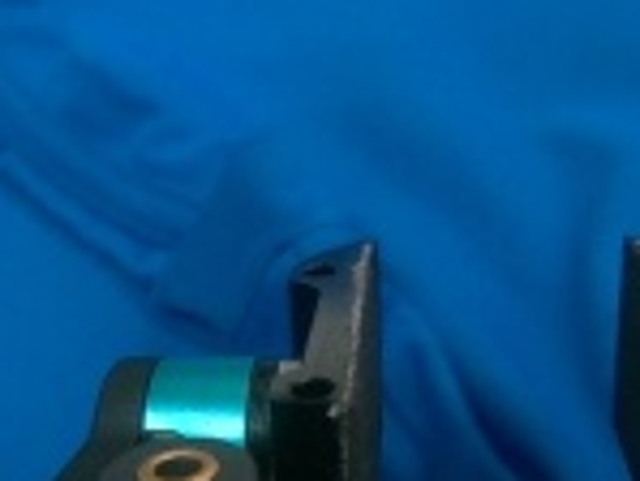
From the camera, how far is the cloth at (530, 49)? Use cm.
~21.6 cm.
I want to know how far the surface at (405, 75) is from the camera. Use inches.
~8.5 in.
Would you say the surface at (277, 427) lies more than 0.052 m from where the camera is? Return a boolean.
True
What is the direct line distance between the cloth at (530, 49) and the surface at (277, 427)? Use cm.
~15.6 cm.
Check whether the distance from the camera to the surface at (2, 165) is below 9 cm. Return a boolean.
False
